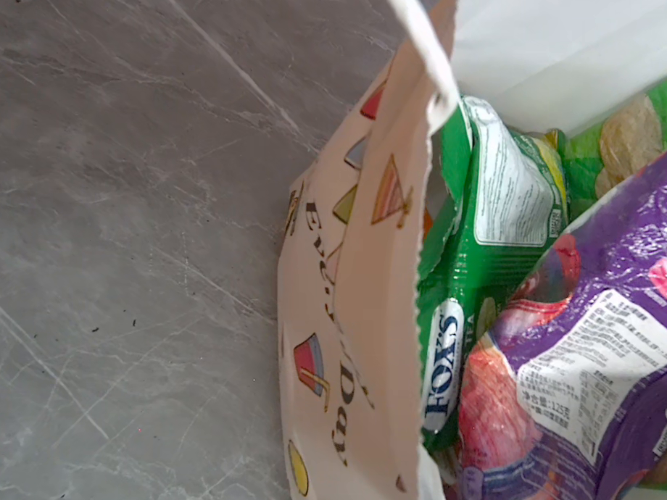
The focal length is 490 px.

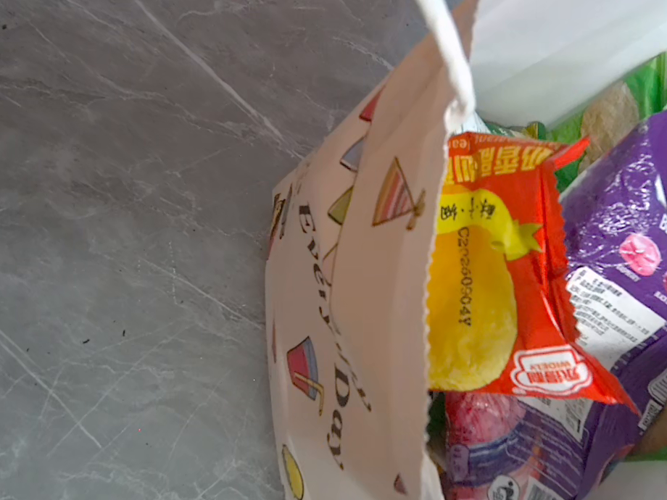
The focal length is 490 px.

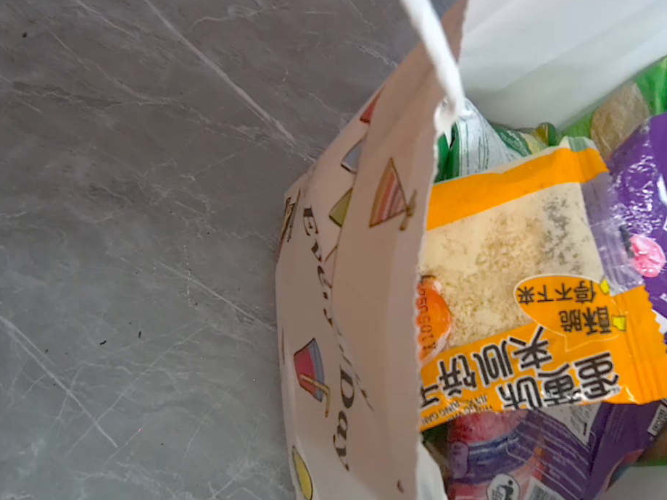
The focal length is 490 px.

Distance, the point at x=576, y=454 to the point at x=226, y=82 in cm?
About 35.4 cm
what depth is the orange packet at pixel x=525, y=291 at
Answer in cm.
About 14.2 cm
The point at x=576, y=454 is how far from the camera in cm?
About 16.5 cm
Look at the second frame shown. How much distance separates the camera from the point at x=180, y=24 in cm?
About 41.8 cm
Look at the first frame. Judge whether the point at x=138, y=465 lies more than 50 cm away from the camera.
No
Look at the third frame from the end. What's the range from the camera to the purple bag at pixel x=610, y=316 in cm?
About 15.0 cm
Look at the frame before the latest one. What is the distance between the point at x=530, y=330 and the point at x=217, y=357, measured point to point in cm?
About 25.2 cm
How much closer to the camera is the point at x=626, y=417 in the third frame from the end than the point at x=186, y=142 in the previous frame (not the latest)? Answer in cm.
23.2 cm
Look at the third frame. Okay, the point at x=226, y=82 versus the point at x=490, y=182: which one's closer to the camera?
The point at x=490, y=182
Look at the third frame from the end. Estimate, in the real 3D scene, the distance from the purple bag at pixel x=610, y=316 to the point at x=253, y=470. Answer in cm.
About 24.7 cm
